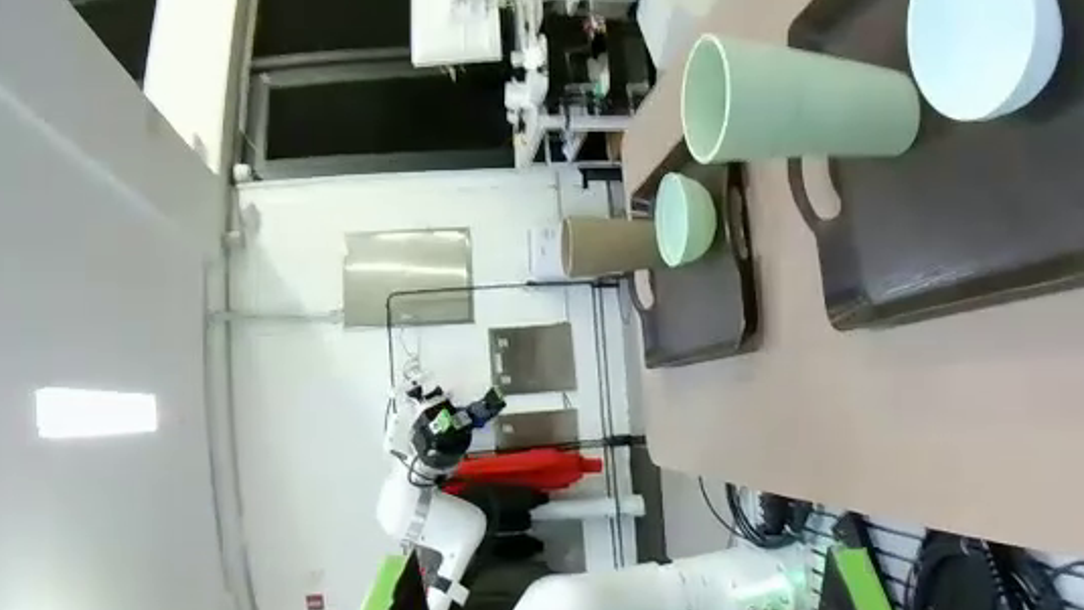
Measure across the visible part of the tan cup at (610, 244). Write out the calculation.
Physical span: about 7.1 cm
Edge pixels: (610, 219), (610, 272)
Apparent span = 272 - 219 = 53 px
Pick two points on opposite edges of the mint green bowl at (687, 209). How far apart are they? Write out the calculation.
Physical span: about 10.2 cm
Edge pixels: (685, 177), (685, 264)
Apparent span = 264 - 177 = 87 px
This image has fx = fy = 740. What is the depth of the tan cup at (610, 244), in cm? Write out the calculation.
Depth = focal length * physical span / apparent span = 740 * 7.1 / 53 = 99.1 cm
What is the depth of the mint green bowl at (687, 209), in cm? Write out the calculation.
Depth = focal length * physical span / apparent span = 740 * 10.2 / 87 = 86.8 cm
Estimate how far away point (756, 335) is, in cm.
80.7
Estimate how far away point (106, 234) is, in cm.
242.2
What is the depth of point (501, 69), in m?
4.13
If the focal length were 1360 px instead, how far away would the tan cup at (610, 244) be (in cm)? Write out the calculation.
Depth = focal length * physical span / apparent span = 1360 * 7.1 / 53 = 182.2 cm
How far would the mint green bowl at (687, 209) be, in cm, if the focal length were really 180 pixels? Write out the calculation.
Depth = focal length * physical span / apparent span = 180 * 10.2 / 87 = 21.1 cm
